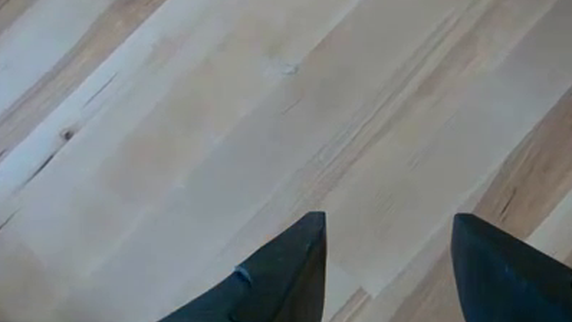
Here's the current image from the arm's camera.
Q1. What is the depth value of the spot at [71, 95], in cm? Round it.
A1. about 31 centimetres

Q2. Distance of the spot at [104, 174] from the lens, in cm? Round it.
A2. about 31 centimetres

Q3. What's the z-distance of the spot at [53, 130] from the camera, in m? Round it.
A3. about 0.31 metres

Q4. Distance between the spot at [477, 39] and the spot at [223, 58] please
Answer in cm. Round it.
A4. about 16 centimetres

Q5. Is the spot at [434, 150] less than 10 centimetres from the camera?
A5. no

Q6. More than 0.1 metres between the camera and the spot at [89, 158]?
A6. yes

